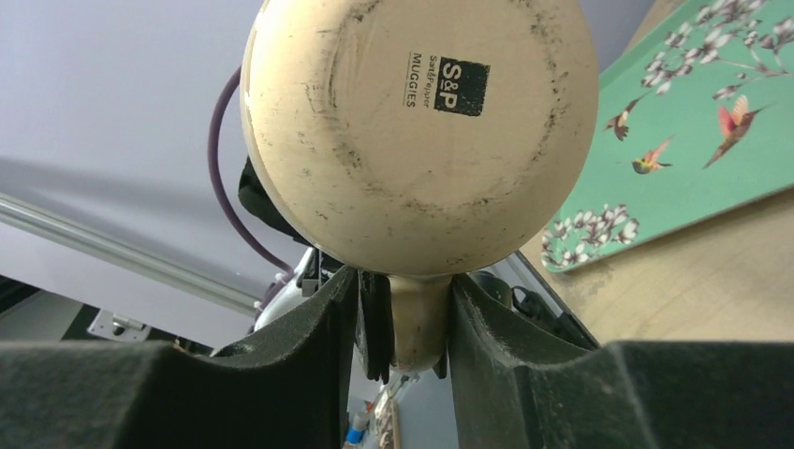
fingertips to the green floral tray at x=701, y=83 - 445 mm
